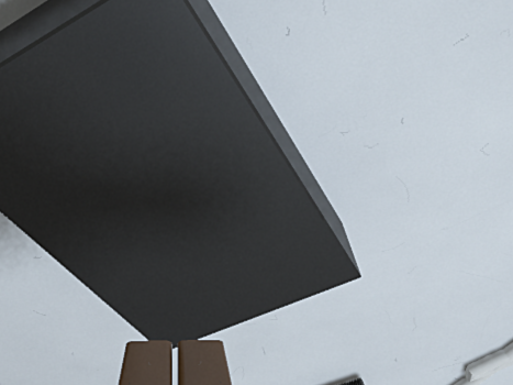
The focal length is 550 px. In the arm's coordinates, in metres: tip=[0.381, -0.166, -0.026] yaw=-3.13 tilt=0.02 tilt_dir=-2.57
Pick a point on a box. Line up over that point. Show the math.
Box: at (140, 152)
Going straight down, the gripper lands at: (170, 194)
Gap right in the image ≈ -0.008 m
Gap up in the image ≈ 0.015 m
Image right, in the arm's axes = (cos(yaw), sin(yaw)) = (cos(-3.13), sin(-3.13)) = (-1.000, -0.012)
Image up, in the arm's axes = (-sin(yaw), cos(yaw)) = (0.012, -1.000)
Move = gap right × image right + gap up × image up = -0.008 × (-1.000, -0.012) + 0.015 × (0.012, -1.000) = (0.008, -0.015) m
New position = tip + move = (0.381, -0.166) + (0.008, -0.015) = (0.389, -0.181) m
Length of the move = √(0.008² + (-0.015)²) = 0.017 m
Already lined up (within 0.02 m)? 0.017 < 0.02, so yes
